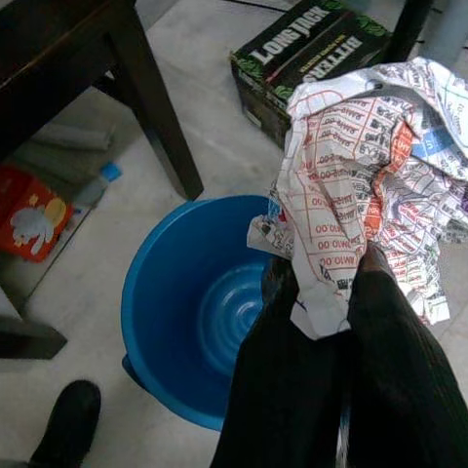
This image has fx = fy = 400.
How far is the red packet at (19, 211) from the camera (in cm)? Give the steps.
True span ≈ 11.5 cm
Opposite edges: (2, 249), (35, 177)
Apparent span = sqrt((35 - 2)^2 + (249 - 177)^2) = 79 px
Depth = focal length * true span / apparent span = 400 * 11.5 / 79 = 58.2 cm
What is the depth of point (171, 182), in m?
0.698
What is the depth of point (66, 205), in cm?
68.8
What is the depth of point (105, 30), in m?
0.350
